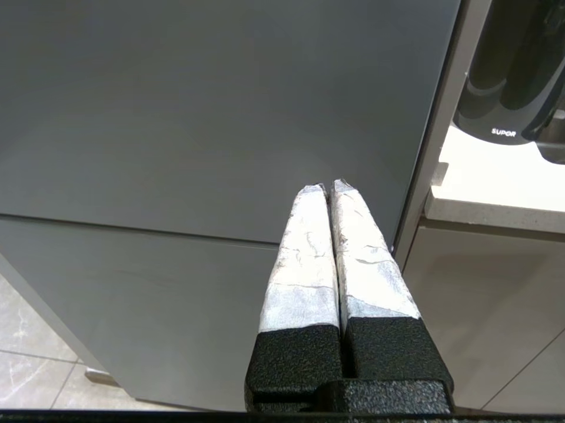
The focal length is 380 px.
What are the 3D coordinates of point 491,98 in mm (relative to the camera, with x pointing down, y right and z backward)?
(-154, 286, -513)

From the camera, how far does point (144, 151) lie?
1.179 ft

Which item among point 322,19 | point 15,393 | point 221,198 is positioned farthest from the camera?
point 15,393

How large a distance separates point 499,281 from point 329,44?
0.475 metres

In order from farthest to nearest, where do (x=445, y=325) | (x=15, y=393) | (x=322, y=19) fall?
(x=15, y=393)
(x=445, y=325)
(x=322, y=19)

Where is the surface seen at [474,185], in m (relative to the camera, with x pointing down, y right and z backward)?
(-0.034, 0.253, -0.497)

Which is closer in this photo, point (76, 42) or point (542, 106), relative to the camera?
point (76, 42)

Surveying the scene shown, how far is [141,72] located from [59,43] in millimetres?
62

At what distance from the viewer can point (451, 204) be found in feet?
1.572

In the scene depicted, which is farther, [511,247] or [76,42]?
[511,247]

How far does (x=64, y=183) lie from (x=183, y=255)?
14.8 centimetres

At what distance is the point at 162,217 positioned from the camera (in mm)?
419

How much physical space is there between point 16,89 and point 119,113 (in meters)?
0.085

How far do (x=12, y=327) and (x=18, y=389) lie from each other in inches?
8.05

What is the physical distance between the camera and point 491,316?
0.641 metres

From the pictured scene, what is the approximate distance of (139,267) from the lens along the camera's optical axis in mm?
488

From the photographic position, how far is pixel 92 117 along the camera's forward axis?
13.28 inches

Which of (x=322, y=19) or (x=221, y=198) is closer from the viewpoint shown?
(x=322, y=19)

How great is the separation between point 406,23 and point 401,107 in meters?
0.066

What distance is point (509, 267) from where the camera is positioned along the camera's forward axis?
54.5cm

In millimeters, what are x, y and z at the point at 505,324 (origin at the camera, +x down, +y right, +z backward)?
(199, 393, -655)

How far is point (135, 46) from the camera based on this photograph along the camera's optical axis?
0.291m

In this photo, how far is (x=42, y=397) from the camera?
111.7 centimetres
